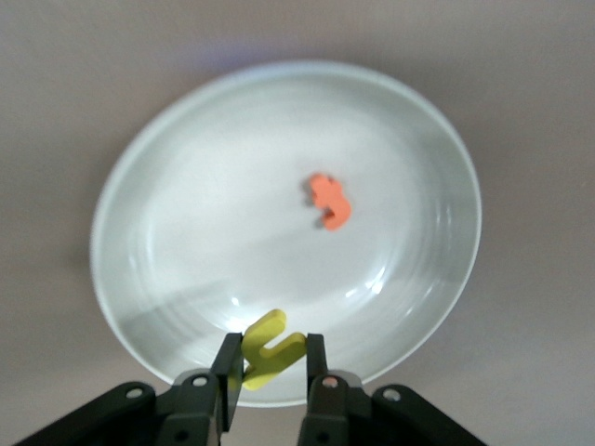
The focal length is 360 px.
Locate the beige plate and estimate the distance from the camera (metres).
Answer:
[186, 186], 0.173 metres

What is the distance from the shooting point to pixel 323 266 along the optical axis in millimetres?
212

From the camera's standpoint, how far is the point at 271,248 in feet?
0.656

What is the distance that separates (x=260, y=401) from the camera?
0.223 metres

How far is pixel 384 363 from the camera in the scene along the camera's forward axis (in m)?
0.234

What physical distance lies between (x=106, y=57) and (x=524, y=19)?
197mm

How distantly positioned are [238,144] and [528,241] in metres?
0.204

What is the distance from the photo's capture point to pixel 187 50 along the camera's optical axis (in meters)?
0.153

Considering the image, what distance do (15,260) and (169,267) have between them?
7.4 cm

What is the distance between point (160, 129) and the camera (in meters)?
0.144

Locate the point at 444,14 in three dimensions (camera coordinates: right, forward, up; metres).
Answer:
(0.069, 0.168, 0.099)

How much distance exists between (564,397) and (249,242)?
34.9 cm

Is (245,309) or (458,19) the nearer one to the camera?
(458,19)

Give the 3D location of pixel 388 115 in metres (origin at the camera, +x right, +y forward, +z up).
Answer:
(0.042, 0.171, 0.052)

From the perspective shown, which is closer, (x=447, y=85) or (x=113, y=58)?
(x=113, y=58)

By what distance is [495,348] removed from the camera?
286mm

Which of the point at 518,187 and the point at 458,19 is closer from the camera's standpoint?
the point at 458,19

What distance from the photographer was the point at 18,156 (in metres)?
0.158
